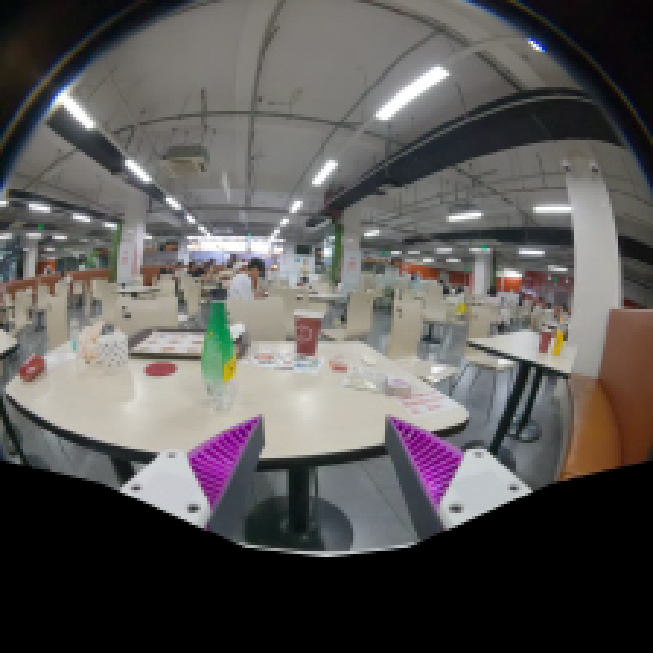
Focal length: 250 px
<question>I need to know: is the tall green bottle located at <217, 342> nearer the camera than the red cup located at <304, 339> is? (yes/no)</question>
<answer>yes</answer>
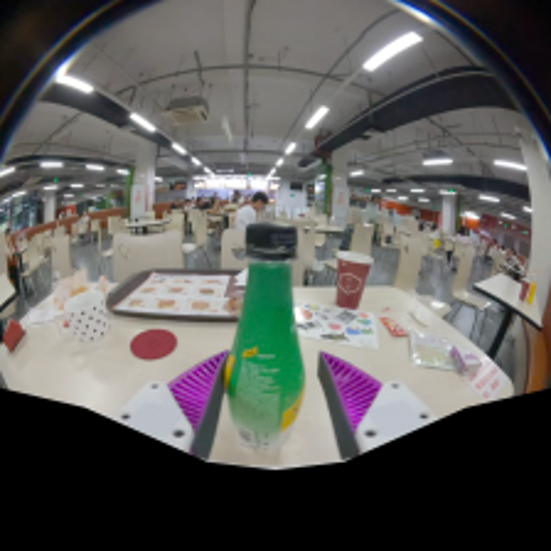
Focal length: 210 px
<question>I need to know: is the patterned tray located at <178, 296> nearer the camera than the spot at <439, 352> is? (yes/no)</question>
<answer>no</answer>
